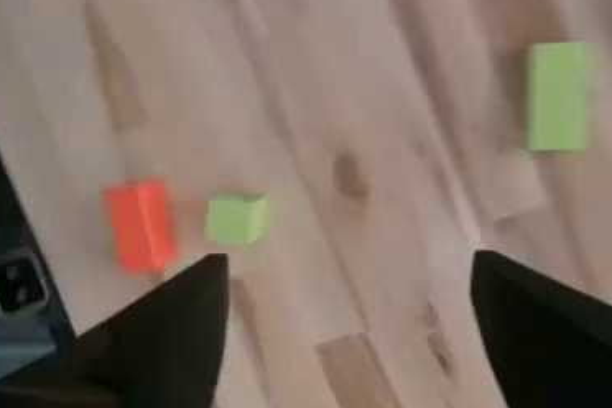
> Going sideways from the right border of the picture to the lime green bar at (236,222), would the path cross the red-orange cube at (137,203)'s horizontal position?
no
> Sliding the lime green bar away from the red-orange cube at (137,203)? Push it left or right, as the camera sees it?
right
